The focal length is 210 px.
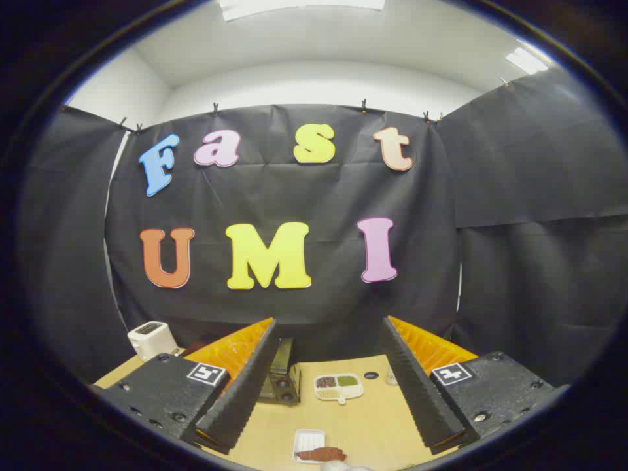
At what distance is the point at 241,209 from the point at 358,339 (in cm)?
83.5

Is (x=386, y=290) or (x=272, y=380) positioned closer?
(x=272, y=380)

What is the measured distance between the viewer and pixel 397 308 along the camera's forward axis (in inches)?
33.17

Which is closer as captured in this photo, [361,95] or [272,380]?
[272,380]

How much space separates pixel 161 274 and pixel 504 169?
163.4 cm

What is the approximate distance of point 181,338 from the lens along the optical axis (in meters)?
0.75

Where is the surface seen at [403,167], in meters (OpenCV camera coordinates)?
(0.424, -0.380, 0.906)

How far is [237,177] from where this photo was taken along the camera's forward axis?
0.86 m

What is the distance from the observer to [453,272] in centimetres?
84.2

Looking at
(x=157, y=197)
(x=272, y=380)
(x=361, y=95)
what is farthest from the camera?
(x=361, y=95)

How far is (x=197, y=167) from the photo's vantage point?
84.5 cm

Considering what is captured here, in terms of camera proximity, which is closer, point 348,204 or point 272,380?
point 272,380

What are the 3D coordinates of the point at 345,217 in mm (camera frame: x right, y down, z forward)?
(133, -87, 882)

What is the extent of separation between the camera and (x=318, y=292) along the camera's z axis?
84.4cm

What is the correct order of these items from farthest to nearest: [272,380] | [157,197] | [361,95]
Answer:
[361,95]
[157,197]
[272,380]

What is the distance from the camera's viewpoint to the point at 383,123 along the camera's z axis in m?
0.94

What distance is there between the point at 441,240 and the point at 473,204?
0.861 ft

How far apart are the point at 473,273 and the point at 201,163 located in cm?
141.0

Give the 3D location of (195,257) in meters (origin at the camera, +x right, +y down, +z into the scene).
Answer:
(-0.526, 0.108, 0.824)

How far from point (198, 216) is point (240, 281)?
38.0cm

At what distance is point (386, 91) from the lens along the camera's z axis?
93.6cm

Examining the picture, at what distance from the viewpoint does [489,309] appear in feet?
2.02

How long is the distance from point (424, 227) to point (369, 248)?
30.1 cm
